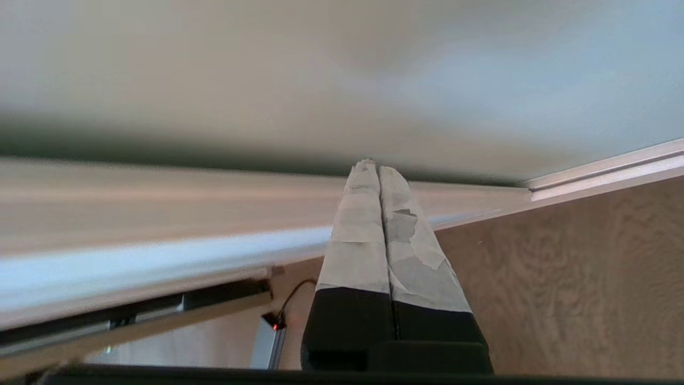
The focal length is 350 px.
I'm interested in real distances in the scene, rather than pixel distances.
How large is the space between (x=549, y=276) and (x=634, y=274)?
5.58 inches

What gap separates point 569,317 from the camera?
27.83 inches

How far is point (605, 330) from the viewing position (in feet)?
2.200

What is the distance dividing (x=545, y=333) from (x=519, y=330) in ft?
0.170

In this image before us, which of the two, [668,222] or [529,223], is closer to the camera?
[668,222]

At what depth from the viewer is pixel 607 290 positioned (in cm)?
66.9

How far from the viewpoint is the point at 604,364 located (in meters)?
0.671

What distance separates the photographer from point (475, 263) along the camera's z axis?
0.830 m

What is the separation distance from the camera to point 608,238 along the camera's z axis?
26.32 inches

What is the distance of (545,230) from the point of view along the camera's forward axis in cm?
73.6

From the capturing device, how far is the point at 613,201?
66.3cm

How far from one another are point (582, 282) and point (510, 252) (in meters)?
0.146

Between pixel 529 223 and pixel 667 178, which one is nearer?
pixel 667 178

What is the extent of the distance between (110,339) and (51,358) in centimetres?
12.8

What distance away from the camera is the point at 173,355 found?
1.887m

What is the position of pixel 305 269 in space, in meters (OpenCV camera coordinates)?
(-0.137, 0.265, 1.186)

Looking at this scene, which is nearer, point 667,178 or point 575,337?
point 667,178

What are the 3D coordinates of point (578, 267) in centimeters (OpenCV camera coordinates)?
(47.6, 15.3, 69.8)

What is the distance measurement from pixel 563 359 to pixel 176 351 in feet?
6.119

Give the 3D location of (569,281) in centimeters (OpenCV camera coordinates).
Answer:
(46.5, 18.4, 70.7)

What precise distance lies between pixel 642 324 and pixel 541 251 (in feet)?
0.673
